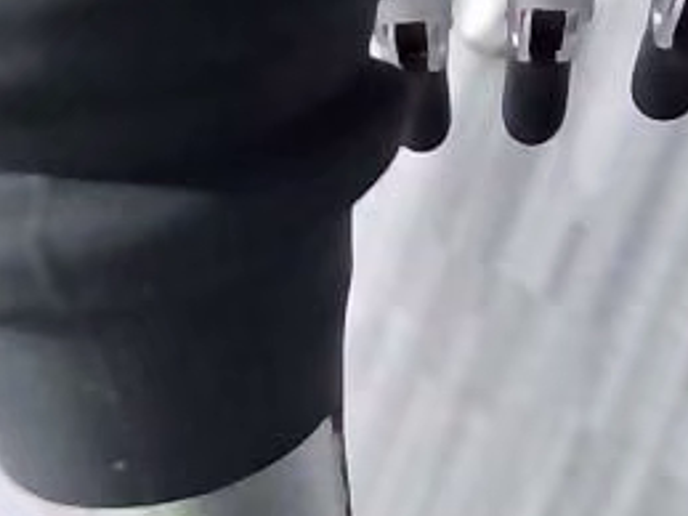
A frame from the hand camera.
The point at (x=654, y=41) — depth in cm? Round it. Number only.

16

Quick check: how far is the point at (x=646, y=437) from the point at (x=604, y=394) in cm? Round it. Number only.

6

Depth estimate for the point at (x=604, y=394), please. Report lengths in cm. Round it. Number only.

77

When you look at this photo, can you tell me which of the two, the point at (x=248, y=410) or the point at (x=649, y=182), is positioned farther away from the camera that took it?

point at (x=649, y=182)

Which is closer: the point at (x=136, y=158), the point at (x=617, y=187)?

point at (x=136, y=158)

